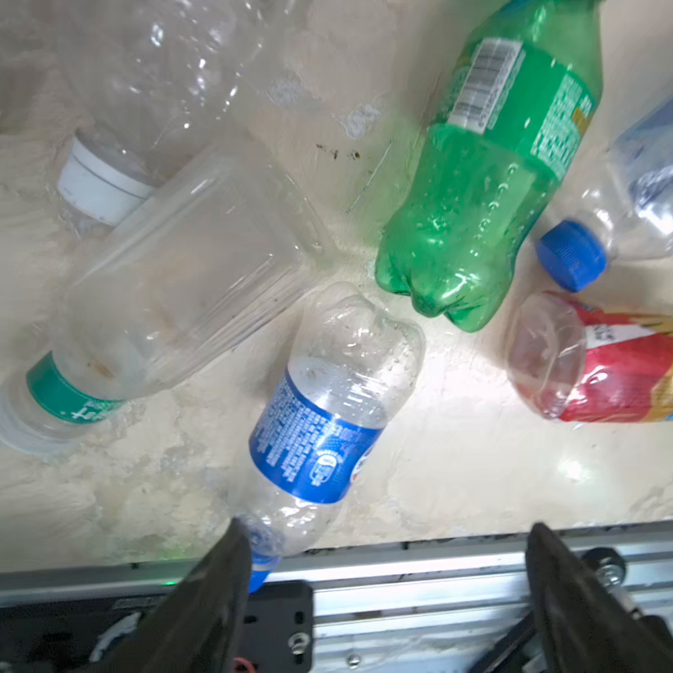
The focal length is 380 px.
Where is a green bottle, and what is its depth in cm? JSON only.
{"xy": [507, 129], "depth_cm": 13.8}
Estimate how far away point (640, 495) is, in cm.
28.0
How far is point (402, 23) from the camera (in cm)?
17.5
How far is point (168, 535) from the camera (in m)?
0.233
